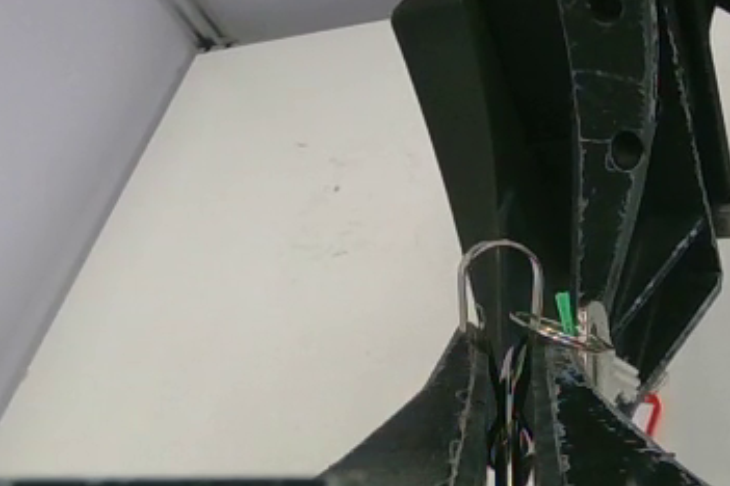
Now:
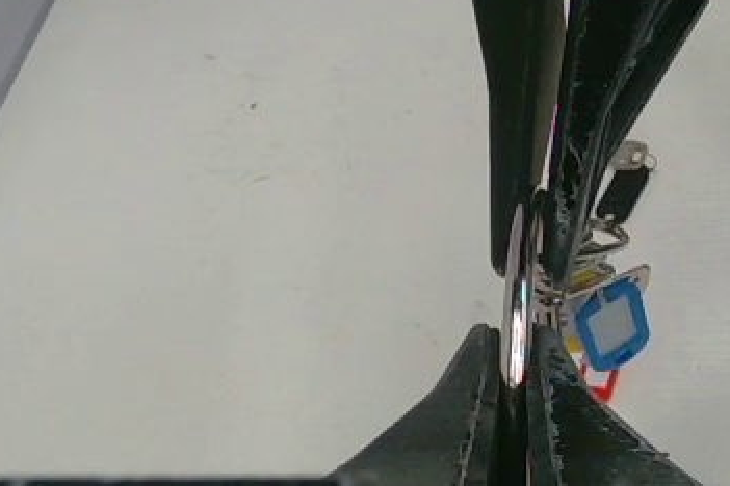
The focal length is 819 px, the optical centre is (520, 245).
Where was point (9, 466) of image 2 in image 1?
out of view
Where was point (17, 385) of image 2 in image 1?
[122, 434]
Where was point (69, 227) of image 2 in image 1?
[174, 295]
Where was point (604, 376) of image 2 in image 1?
hidden
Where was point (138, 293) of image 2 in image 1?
[229, 355]
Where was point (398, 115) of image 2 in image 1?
hidden
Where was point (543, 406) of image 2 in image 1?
on the gripper
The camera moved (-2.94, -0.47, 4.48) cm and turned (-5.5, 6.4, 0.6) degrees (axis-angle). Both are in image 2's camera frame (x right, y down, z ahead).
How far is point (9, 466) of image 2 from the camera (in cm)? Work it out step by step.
Match in image 1: out of view, so can't triangulate
Depth by eye ≈ 52.0 cm
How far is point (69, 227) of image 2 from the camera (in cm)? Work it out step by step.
Match in image 1: (174, 295)
Lens distortion: small
Corrected for the turn = (174, 295) rotated by (5.5, -6.4, -0.6) degrees = (61, 221)
Disparity in x = 61 - 69 = -8 px, too small to triangulate
Depth by eye ≈ 61.4 cm
